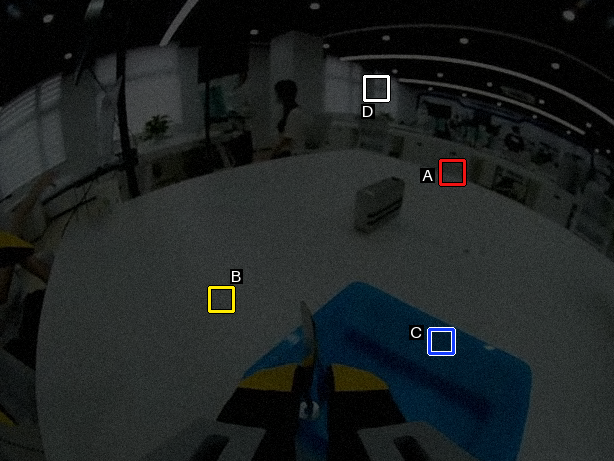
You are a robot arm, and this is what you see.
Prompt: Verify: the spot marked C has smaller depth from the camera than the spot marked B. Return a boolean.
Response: true

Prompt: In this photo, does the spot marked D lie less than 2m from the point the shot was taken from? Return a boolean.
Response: false

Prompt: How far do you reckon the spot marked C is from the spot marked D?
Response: 6.332m

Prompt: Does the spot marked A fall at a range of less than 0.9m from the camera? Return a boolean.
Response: false

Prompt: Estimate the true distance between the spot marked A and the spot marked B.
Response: 2.457m

